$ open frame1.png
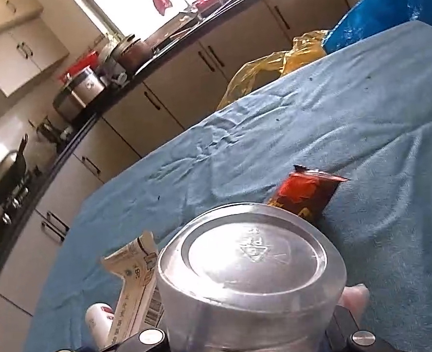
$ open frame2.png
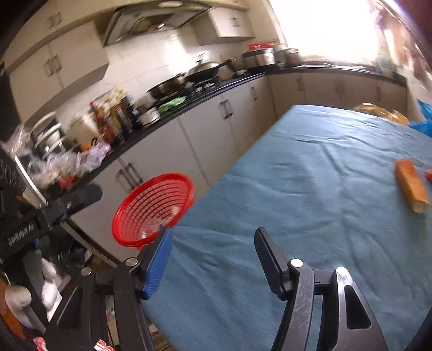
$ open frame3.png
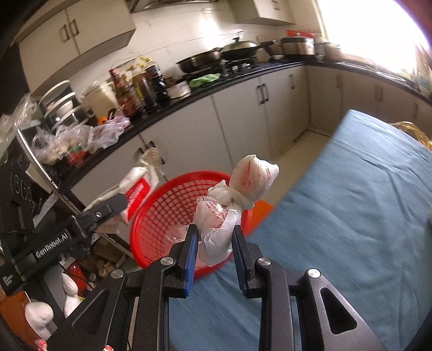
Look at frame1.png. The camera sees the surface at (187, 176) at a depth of 14.7 inches.
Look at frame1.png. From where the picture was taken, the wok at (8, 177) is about 47.2 inches away.
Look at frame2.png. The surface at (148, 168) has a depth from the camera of 32.4 inches.
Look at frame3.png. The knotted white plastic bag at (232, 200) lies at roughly 4.9 inches from the camera.
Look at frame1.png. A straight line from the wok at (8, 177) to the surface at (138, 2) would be 55.5 inches long.
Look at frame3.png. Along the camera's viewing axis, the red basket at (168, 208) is 13.4 inches out.
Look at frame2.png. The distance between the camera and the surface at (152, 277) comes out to 2.9 inches.
